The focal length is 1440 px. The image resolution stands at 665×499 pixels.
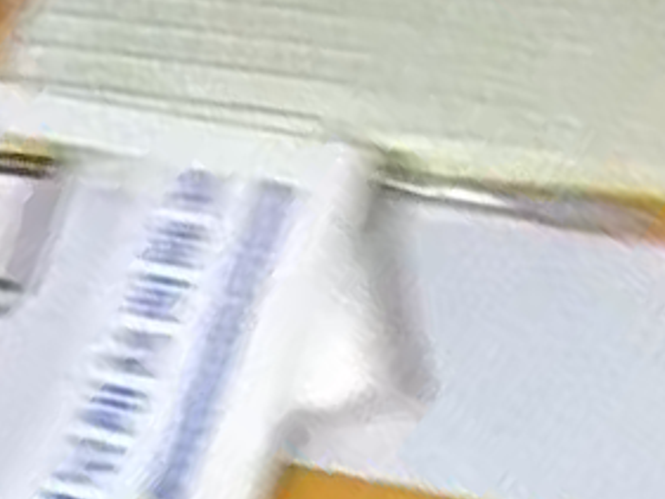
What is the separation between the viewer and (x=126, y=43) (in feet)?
2.17

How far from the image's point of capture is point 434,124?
611 mm

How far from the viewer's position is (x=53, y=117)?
0.65 metres

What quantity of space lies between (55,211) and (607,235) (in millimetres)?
234

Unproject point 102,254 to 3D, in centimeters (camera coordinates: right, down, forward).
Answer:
(-9.4, 0.2, 61.2)

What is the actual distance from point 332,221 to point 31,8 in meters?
0.19

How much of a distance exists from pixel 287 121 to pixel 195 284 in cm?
8.1

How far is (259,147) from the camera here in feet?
2.02

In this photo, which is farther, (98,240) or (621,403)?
(98,240)

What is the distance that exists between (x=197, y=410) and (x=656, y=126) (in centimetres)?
22.3

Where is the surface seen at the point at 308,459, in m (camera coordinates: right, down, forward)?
(-0.009, 0.079, 0.554)

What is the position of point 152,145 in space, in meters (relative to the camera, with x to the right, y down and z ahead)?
(-0.077, -0.045, 0.632)

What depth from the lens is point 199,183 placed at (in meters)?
0.61

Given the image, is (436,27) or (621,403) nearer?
(621,403)

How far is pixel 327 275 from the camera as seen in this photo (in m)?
0.59

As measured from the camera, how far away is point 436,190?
0.60 meters

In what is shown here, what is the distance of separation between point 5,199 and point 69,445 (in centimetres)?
12.3

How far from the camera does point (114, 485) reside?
1.873 feet

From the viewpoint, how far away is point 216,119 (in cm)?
62.9

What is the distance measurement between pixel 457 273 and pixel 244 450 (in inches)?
4.37
